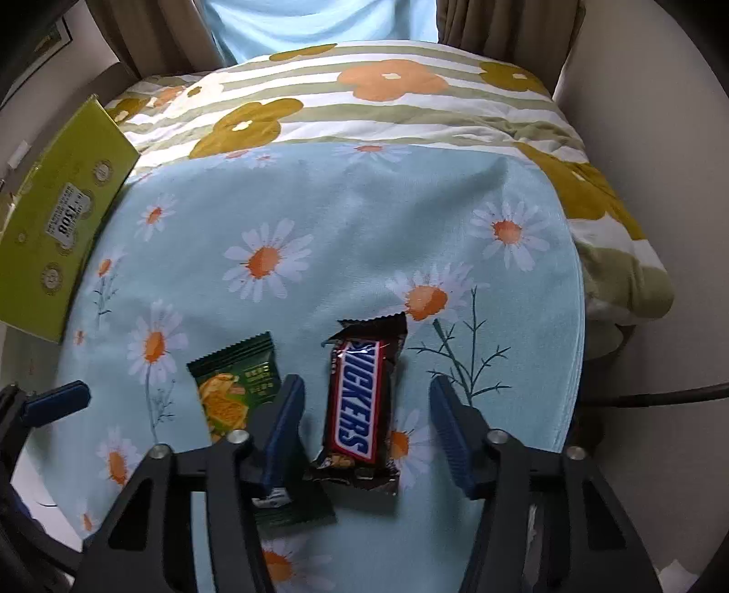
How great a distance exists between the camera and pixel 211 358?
0.436 ft

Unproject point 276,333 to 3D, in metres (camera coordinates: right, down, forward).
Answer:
(-0.046, 0.011, 0.143)

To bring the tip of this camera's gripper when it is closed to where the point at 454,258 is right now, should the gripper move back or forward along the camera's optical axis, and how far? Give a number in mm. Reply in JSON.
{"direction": "forward", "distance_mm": 20}

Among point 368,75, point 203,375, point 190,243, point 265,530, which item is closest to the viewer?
point 265,530

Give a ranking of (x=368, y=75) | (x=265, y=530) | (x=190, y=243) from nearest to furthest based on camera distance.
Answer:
(x=265, y=530) → (x=190, y=243) → (x=368, y=75)

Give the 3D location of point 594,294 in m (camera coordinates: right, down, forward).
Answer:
(0.301, -0.023, 0.275)

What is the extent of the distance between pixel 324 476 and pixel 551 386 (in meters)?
0.105

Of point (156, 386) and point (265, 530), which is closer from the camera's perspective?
point (265, 530)

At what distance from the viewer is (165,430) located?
12.8 centimetres

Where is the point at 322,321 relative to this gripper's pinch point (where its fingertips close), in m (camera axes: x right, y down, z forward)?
(-0.022, -0.032, 0.014)

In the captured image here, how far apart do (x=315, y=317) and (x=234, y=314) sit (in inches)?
1.96

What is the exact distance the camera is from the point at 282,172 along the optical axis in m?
0.191

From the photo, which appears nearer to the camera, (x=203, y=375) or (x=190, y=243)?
(x=203, y=375)

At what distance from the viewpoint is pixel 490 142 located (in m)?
0.410

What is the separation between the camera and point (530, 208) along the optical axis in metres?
0.151

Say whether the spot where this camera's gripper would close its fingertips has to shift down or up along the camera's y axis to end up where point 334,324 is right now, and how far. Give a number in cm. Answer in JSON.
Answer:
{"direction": "up", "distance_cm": 3.0}

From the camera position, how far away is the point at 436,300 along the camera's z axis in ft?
0.465

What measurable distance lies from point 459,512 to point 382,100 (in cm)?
70.7

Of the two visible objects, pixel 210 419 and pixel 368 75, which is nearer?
pixel 210 419

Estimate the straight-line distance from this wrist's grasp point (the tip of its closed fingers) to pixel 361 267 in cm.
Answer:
6.5

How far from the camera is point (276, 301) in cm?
14.9

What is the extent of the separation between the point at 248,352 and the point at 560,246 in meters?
0.182

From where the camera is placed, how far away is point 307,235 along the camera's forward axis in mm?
164

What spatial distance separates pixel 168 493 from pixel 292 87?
85.8 cm

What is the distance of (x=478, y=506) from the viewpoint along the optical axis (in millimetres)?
101

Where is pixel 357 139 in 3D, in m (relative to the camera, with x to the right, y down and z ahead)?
(-0.013, -0.329, 0.464)

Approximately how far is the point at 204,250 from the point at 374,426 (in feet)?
0.522
